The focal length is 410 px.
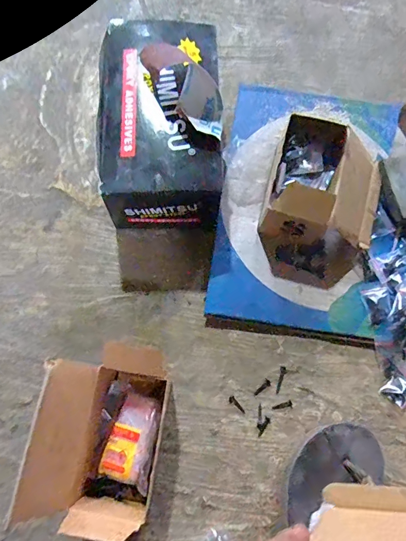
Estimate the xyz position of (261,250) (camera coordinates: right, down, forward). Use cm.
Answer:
(7.3, -2.5, 50.7)

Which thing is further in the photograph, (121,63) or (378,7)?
(378,7)

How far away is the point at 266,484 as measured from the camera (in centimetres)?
44.1

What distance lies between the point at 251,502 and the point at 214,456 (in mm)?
60

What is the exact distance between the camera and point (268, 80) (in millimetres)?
603

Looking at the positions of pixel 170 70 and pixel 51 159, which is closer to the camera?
pixel 170 70

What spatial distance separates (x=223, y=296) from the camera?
499mm

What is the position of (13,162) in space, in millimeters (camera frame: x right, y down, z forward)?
(-259, -148, 555)

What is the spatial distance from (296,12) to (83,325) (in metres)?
0.580

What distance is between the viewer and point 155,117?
45.7 centimetres

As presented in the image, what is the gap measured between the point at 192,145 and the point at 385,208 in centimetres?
26.4

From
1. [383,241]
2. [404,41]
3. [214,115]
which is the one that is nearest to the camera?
[214,115]

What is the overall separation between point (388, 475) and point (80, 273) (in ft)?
1.397

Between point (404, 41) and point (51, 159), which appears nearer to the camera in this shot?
point (51, 159)

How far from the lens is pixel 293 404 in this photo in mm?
468

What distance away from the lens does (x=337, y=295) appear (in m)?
0.494

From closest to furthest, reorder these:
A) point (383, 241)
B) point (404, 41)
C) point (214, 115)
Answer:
point (214, 115)
point (383, 241)
point (404, 41)

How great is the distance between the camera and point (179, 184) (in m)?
0.444

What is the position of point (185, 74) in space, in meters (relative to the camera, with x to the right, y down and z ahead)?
(-0.020, -0.225, 0.466)

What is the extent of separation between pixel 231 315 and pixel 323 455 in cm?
18.2

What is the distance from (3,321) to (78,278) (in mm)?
101

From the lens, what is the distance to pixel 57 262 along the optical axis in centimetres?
50.9

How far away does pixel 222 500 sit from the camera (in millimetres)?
438
